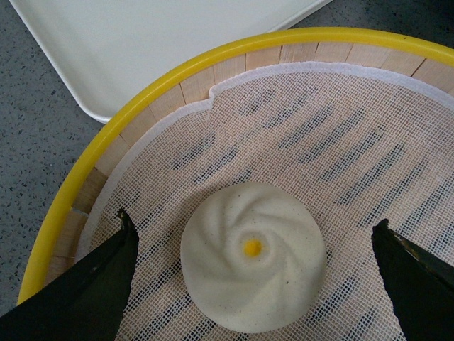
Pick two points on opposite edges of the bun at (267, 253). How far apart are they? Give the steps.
Actual span: about 5.4 cm
Endpoints: (182, 272), (324, 242)
Span in the image = sqrt((324 - 182)^2 + (272 - 242)^2) = 145 px
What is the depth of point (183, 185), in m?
0.134
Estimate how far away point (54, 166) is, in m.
0.178
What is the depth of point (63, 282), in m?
0.069
